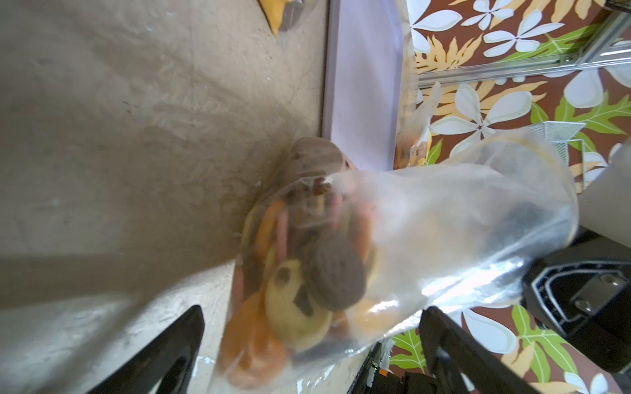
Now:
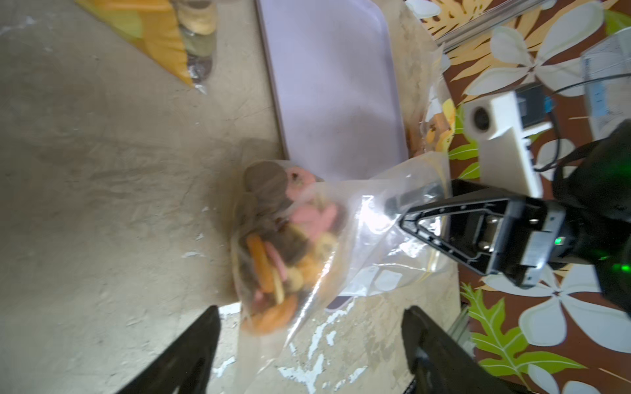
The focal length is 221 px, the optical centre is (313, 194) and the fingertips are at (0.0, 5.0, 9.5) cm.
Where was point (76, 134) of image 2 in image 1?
[150, 38]
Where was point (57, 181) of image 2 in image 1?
[112, 97]
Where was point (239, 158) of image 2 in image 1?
[293, 133]
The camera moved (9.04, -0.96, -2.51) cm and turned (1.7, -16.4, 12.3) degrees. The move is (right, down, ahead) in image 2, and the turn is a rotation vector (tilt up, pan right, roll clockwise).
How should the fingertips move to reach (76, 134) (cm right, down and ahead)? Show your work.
Match in image 1: (150, 38)
Lens distortion: small
Corrected for the turn = (150, 38) rotated by (-1.7, 16.4, -12.3) degrees = (212, 96)
Disparity in x = 212 - 76 = 136 px
Pixels from centre = 212 - 313 = -101 px
Depth = (focal length × move right - pixels from centre × move ahead) / disparity = (221 × 9.04 - (-101) × (-2.51)) / 136 = (1997.84 - 253.51) / 136 = 1744.33 / 136 = 12.8 cm
Right of the camera ≈ -13.8 cm
Down from the camera ≈ -3.3 cm
From the fingertips = (right, down, depth) - fingertips = (-13.8, -3.3, 12.8) - (0.0, 5.0, 9.5) = (-13.8, -8.3, 3.3) cm
Between the fingers? no
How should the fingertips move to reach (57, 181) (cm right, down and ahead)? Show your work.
Match in image 1: (112, 97)
Lens distortion: small
Corrected for the turn = (112, 97) rotated by (-1.7, 16.4, -12.3) degrees = (195, 152)
Disparity in x = 195 - 57 = 138 px
Pixels from centre = 195 - 313 = -118 px
Depth = (focal length × move right - pixels from centre × move ahead) / disparity = (221 × 9.04 - (-118) × (-2.51)) / 138 = (1997.84 - 296.18) / 138 = 1701.66 / 138 = 12.3 cm
Right of the camera = (x - centre x) × depth / focal length = (57 - 313) × 12.3 / 221 = -14.2 cm
Down from the camera = (y - centre y) × depth / focal length = (181 - 194) × 12.3 / 221 = -0.7 cm
From the fingertips = (right, down, depth) - fingertips = (-14.2, -0.7, 12.3) - (0.0, 5.0, 9.5) = (-14.2, -5.7, 2.8) cm
Between the fingers? no
